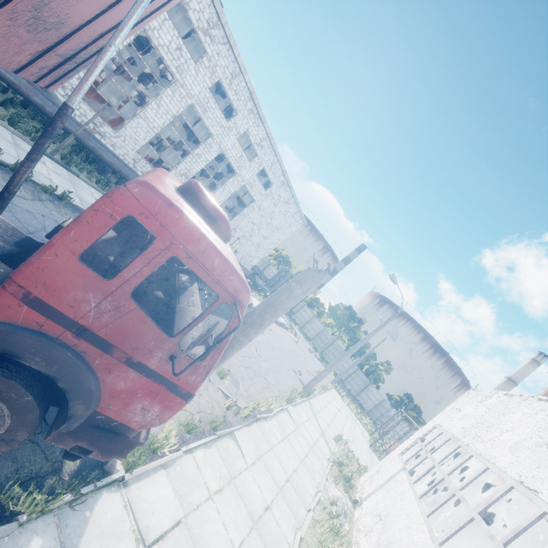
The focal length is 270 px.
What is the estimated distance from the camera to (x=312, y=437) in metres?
13.8

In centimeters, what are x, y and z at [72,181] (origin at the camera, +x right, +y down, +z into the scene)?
(-824, -380, 1120)

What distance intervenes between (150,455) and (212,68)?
841 inches

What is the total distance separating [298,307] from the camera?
2084 inches

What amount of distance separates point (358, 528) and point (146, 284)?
1182cm

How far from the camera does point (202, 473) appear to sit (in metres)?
5.95

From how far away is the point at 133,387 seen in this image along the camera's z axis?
3148 mm

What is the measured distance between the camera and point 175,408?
11.3 feet

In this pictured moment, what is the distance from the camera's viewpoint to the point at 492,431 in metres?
9.19

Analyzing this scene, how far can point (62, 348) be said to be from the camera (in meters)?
2.69

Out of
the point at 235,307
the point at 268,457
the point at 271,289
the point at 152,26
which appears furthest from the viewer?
the point at 271,289

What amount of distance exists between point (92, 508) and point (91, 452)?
1.21m

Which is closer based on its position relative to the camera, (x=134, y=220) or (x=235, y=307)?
(x=235, y=307)

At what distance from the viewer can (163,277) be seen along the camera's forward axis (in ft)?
18.6

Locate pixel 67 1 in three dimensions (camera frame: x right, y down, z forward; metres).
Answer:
(-2.12, -2.80, 2.81)

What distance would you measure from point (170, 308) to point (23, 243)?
87.6 inches

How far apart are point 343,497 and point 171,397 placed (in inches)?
445

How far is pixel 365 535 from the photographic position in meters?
9.21

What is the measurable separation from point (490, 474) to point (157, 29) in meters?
28.8

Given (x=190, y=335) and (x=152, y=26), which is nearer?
(x=190, y=335)

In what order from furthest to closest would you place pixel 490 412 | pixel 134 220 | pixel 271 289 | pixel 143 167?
1. pixel 271 289
2. pixel 143 167
3. pixel 490 412
4. pixel 134 220

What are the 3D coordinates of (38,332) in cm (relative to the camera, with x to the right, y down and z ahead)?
(-224, 56, 260)

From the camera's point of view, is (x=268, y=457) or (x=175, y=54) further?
(x=175, y=54)
